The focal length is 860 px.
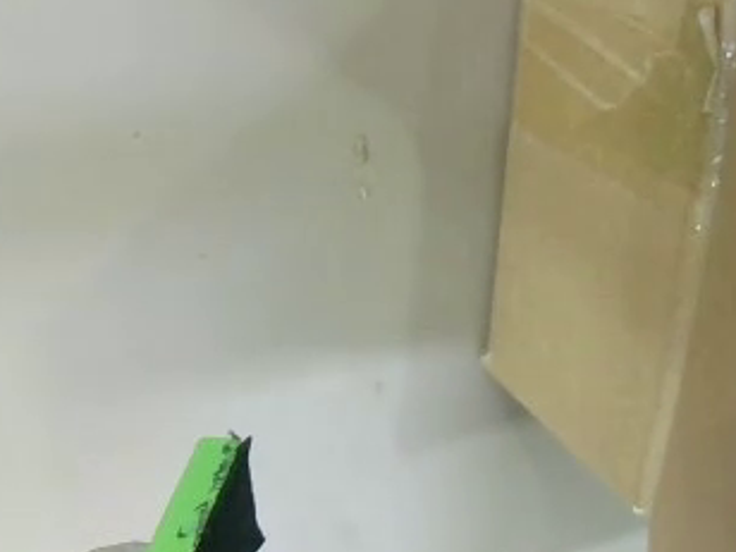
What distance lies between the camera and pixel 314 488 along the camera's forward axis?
318mm

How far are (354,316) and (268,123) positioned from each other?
7.7 centimetres

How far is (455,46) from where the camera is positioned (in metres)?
0.287

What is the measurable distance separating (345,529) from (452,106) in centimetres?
16.8

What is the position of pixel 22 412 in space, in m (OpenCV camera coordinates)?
(-0.112, 0.043, 0.261)

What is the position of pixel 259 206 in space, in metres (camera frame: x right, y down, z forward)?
(-0.035, -0.022, 0.275)

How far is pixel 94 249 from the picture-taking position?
257 millimetres

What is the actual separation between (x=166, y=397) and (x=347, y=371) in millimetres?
67

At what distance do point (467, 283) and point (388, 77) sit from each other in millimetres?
85

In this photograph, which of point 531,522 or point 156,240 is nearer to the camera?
point 156,240

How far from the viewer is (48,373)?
0.261 metres

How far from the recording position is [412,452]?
334 millimetres

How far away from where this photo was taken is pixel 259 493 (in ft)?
1.008

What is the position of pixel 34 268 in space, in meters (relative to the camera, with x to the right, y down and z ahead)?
(-0.102, -0.002, 0.250)

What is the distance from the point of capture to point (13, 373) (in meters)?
0.256

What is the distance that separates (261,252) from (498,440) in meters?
0.136

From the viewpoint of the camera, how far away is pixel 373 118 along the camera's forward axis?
28.3cm

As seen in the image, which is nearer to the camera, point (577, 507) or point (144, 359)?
point (144, 359)

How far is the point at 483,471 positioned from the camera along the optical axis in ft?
1.159

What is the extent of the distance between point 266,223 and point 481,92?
0.089m
